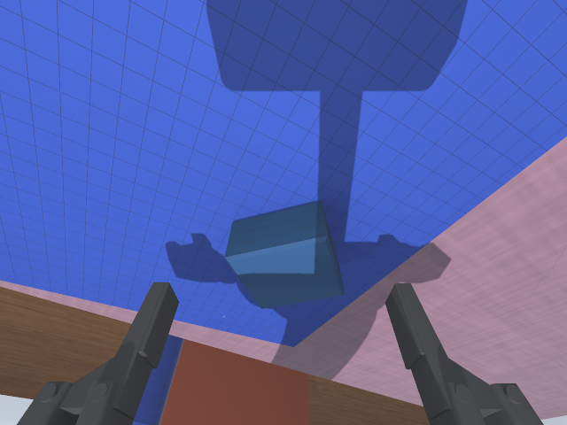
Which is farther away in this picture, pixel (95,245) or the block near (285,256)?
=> Pixel (95,245)
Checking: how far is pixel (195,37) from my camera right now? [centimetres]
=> About 8.4 centimeters
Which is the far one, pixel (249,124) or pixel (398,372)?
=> Pixel (398,372)
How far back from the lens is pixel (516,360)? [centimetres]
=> About 25.6 centimeters
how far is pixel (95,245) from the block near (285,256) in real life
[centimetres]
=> About 11.5 centimeters
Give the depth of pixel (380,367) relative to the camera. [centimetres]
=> About 26.8 centimeters
